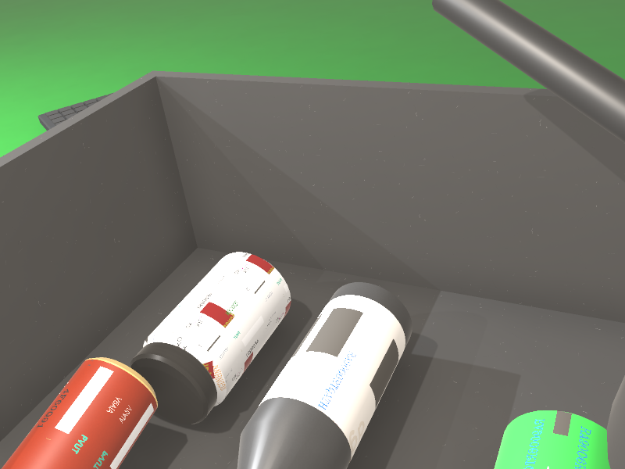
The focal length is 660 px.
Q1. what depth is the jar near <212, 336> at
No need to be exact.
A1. 42 cm.

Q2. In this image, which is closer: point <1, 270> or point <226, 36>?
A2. Point <1, 270>.

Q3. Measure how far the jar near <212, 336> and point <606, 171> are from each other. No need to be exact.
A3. 27 cm.

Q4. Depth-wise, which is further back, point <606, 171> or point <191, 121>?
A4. Point <191, 121>.

